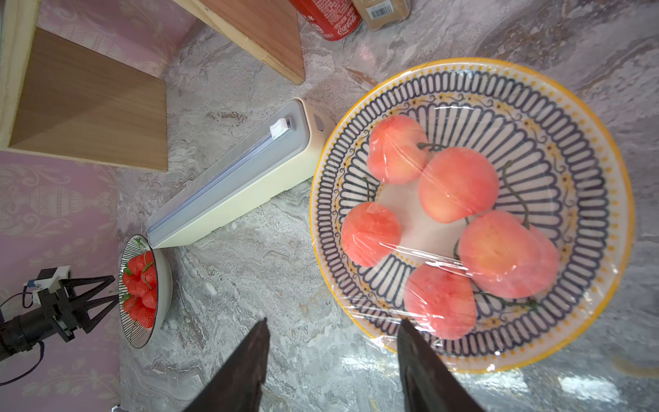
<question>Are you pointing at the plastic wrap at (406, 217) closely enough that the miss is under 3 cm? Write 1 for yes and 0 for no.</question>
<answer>0</answer>
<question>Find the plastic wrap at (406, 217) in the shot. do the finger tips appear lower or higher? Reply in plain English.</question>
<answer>In the shot, the finger tips appear lower than the plastic wrap at (406, 217).</answer>
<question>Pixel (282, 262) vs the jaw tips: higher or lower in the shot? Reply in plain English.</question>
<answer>In the shot, pixel (282, 262) appears higher than the jaw tips.</answer>
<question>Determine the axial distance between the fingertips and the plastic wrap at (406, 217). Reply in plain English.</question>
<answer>Depth-wise, along the approach, the plastic wrap at (406, 217) lies in front of the fingers by 12.0 cm.</answer>
